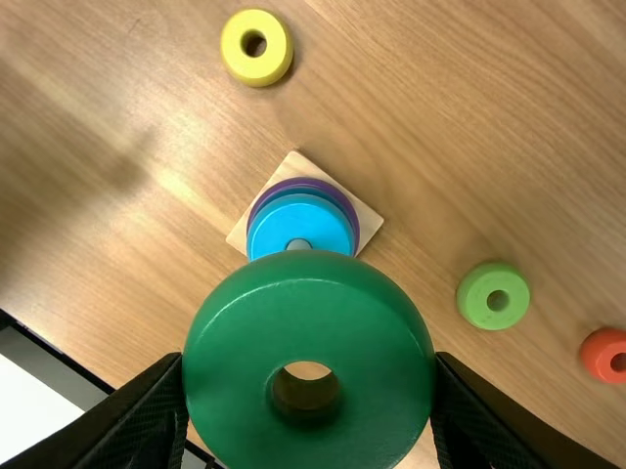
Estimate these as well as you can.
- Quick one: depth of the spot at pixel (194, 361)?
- 8.1 centimetres
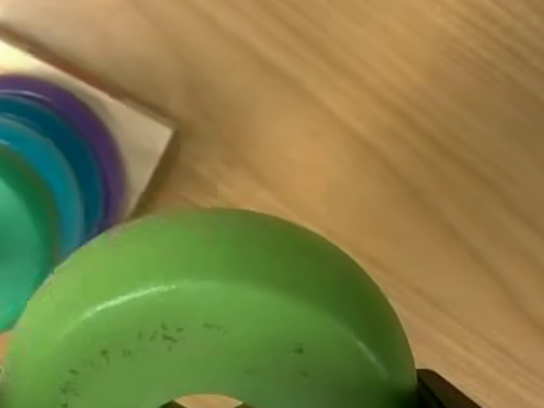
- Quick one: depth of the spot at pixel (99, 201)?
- 21.2 centimetres
